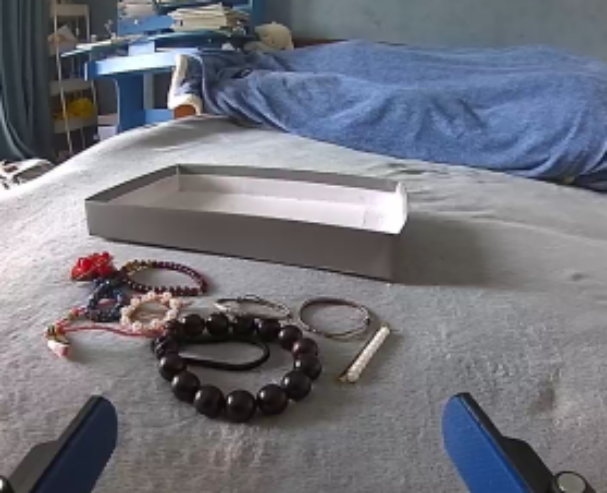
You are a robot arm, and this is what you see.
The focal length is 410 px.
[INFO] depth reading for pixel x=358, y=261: 305mm
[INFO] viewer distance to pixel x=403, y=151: 990mm
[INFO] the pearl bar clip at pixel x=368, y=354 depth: 216mm
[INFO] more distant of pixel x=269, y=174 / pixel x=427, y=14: pixel x=427, y=14
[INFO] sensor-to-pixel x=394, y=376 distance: 204mm
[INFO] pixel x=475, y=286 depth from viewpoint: 308mm
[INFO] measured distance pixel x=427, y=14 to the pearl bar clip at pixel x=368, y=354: 1814mm
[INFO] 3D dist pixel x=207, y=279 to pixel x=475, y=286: 211mm
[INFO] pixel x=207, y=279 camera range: 295mm
